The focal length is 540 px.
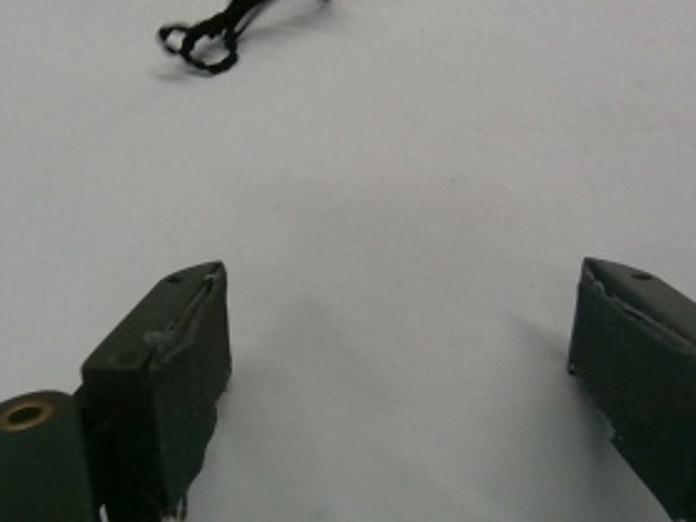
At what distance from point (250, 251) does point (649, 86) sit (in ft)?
0.419

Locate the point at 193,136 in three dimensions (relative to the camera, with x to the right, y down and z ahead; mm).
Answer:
(-44, -36, 156)

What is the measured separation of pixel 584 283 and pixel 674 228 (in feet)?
0.186

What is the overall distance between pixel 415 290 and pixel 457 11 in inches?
4.71

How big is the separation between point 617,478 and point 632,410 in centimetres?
2.8

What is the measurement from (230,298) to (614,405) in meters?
0.080

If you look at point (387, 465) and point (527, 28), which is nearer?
point (387, 465)

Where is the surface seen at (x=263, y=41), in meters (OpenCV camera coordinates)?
(-0.029, -0.074, 0.184)

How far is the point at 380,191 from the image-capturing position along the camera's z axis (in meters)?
0.140

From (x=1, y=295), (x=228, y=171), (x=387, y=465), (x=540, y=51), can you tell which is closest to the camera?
(x=387, y=465)

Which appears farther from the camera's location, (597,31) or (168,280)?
(597,31)

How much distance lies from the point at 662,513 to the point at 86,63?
0.658 feet

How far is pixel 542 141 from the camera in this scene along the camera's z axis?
0.487 feet

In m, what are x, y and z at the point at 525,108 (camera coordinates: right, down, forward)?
(0.051, -0.044, 0.157)

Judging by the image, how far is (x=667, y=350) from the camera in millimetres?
69

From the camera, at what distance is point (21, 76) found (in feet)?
0.589

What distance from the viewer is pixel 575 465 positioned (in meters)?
0.098

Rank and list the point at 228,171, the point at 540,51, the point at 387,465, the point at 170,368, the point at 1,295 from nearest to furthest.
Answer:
the point at 170,368 → the point at 387,465 → the point at 1,295 → the point at 228,171 → the point at 540,51

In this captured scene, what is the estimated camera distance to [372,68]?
17.2 centimetres

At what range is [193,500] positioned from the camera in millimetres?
98

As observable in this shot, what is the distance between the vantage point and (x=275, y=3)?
0.654 ft

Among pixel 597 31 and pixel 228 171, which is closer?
pixel 228 171

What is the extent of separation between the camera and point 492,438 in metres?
0.101
